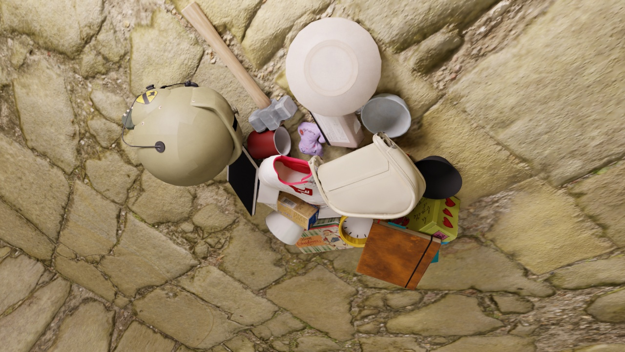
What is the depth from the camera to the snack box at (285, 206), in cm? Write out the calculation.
Edge pixels: (258, 193), (317, 220)
Actual size across the view ~ 17.8 cm
Size in pixels = sqrt((317 - 258)**2 + (220 - 193)**2) = 65 px
Focal length ~ 450 px
Distance from the camera = focal length * actual size / size in pixels = 450 * 17.8 / 65 = 123.2 cm
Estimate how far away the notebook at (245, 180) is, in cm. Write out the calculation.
Edge pixels: (242, 146), (252, 215)
Actual size across the view ~ 18.9 cm
Size in pixels = sqrt((252 - 242)**2 + (215 - 146)**2) = 70 px
Distance from the camera = focal length * actual size / size in pixels = 450 * 18.9 / 70 = 121.5 cm
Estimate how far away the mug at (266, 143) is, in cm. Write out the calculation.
Edge pixels: (246, 147), (291, 139)
Actual size across the view ~ 11.3 cm
Size in pixels = sqrt((291 - 246)**2 + (147 - 139)**2) = 46 px
Distance from the camera = focal length * actual size / size in pixels = 450 * 11.3 / 46 = 110.5 cm
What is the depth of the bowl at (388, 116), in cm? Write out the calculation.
Edge pixels: (360, 116), (411, 116)
Actual size across the view ~ 10.7 cm
Size in pixels = 411 - 360 = 51 px
Distance from the camera = focal length * actual size / size in pixels = 450 * 10.7 / 51 = 94.4 cm
